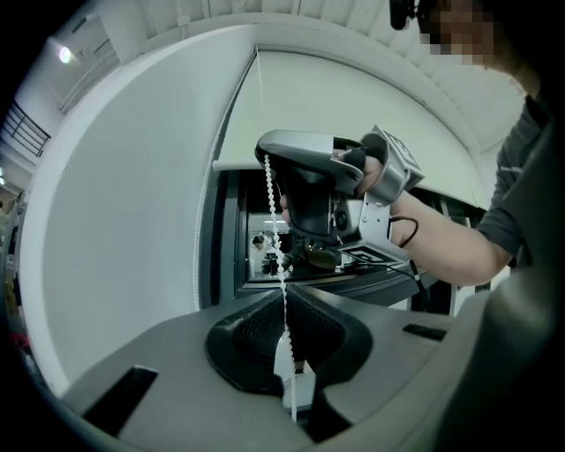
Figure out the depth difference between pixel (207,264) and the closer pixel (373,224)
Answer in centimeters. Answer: About 13.1 cm.
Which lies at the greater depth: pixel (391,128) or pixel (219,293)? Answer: Pixel (391,128).
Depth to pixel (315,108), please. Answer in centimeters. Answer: About 34.3 cm.
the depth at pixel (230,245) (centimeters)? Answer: About 28.3 cm.
